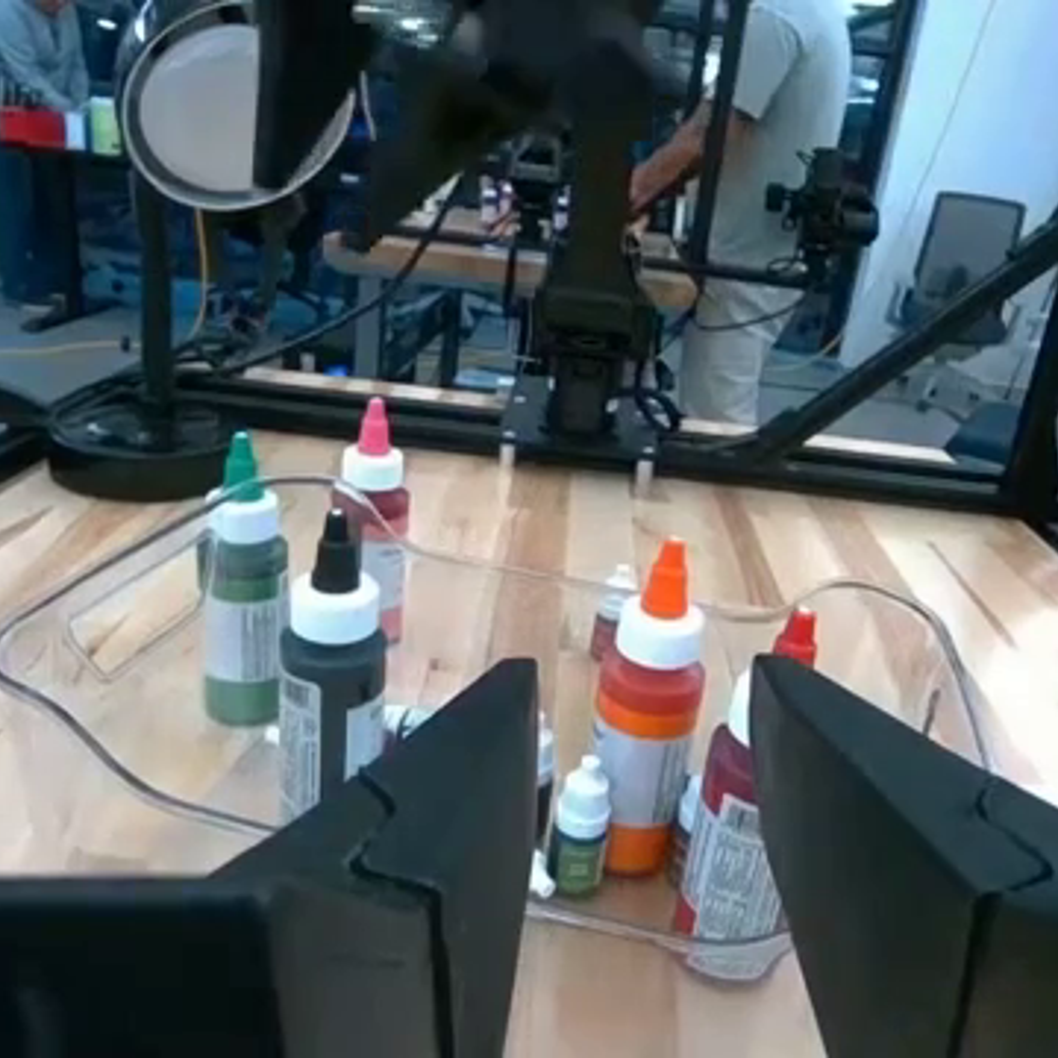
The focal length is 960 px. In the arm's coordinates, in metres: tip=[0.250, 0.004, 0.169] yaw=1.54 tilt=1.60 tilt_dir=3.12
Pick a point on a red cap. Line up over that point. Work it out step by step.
Red cap: at (371, 442)
Spot straight below the gripper: below the image
Gap right in the image: about -0.096 m
Gap up in the image: about 0.330 m
Image right, in the arm's axes = (cos(yaw), sin(yaw)) = (cos(1.54), sin(1.54)) = (0.031, 1.000)
Image up, in the arm's axes = (-sin(yaw), cos(yaw)) = (-1.000, 0.031)
Move = gap right * image right + gap up * image up = -0.096 * (0.031, 1.000) + 0.330 * (-1.000, 0.031) = (-0.333, -0.086) m
New position = tip + move = (0.250, 0.004) + (-0.333, -0.086) = (-0.083, -0.082) m
Length of the move = sqrt((-0.333)^2 + (-0.086)^2) = 0.344 m
Lined up before the move (within 0.02 m)? 0.344 >= 0.02, so no
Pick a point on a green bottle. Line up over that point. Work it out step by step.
Green bottle: at (248, 556)
Spot straight below the gripper: below the image
Gap right in the image: about -0.126 m
Gap up in the image: about 0.246 m
Image right, in the arm's axes = (cos(yaw), sin(yaw)) = (cos(1.54), sin(1.54)) = (0.031, 1.000)
Image up, in the arm's axes = (-sin(yaw), cos(yaw)) = (-1.000, 0.031)
Move = gap right * image right + gap up * image up = -0.126 * (0.031, 1.000) + 0.246 * (-1.000, 0.031) = (-0.250, -0.118) m
New position = tip + move = (0.250, 0.004) + (-0.250, -0.118) = (0.000, -0.114) m
Length of the move = sqrt((-0.250)^2 + (-0.118)^2) = 0.276 m
Lined up before the move (within 0.02 m)? 0.276 >= 0.02, so no
